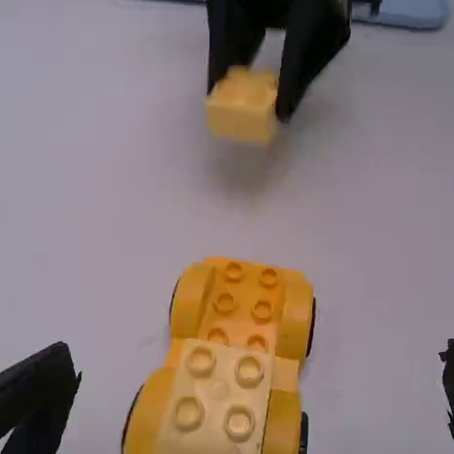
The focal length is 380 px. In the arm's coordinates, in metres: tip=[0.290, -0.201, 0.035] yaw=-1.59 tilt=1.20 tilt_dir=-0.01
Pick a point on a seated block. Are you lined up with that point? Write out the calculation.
Seated block: pixel (217, 400)
Spot straight below the gripper: (263, 407)
Offset right in the image ≈ -0.014 m
Offset up in the image ≈ 0.002 m
Image right, in the arm's axes = (cos(yaw), sin(yaw)) = (cos(-1.59), sin(-1.59)) = (-0.019, -1.000)
Image up, in the arm's axes = (-sin(yaw), cos(yaw)) = (1.000, -0.019)
Move = offset right × image right + offset up × image up = -0.014 × (-0.019, -1.000) + 0.002 × (1.000, -0.019) = (0.002, 0.014) m
Target = tip + move = (0.290, -0.201) + (0.002, 0.014) = (0.292, -0.187) m
Distance to move = √(0.002² + 0.014²) = 0.014 m
Lined up (within 0.02 m)? 0.014 < 0.02, so yes
